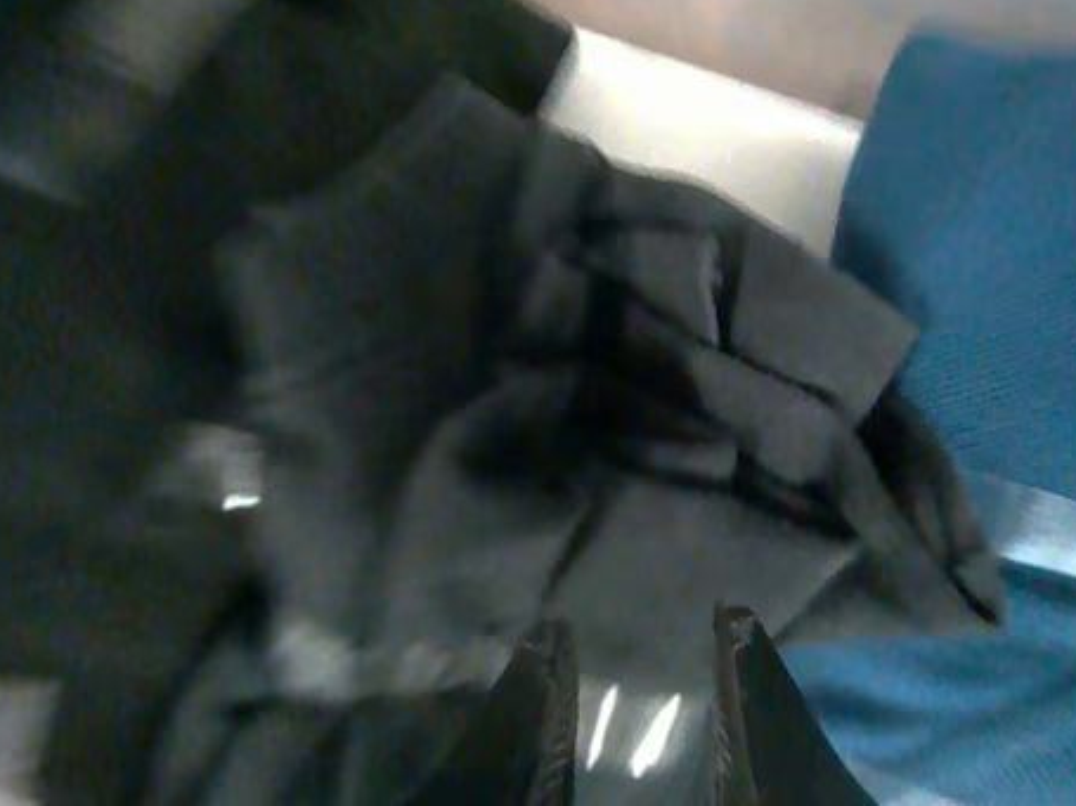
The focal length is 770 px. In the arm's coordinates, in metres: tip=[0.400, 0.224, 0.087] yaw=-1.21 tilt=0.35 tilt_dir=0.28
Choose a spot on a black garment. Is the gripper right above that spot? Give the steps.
Black garment: pixel (46, 346)
Where the gripper would land: (605, 584)
Gap right in the picture ≈ -0.081 m
Gap up in the picture ≈ 0.037 m
Picture right, in the arm's axes = (cos(yaw), sin(yaw)) = (cos(-1.21), sin(-1.21)) = (0.353, -0.936)
Picture up, in the arm's axes = (-sin(yaw), cos(yaw)) = (0.936, 0.353)
Move = gap right · picture right + gap up · picture up = -0.081 · (0.353, -0.936) + 0.037 · (0.936, 0.353) = (0.006, 0.089) m
New position = tip + move = (0.400, 0.224) + (0.006, 0.089) = (0.406, 0.313) m
Length of the move = √(0.006² + 0.089²) = 0.089 m
Lined up (within 0.02 m)? 0.089 ≥ 0.02, so no
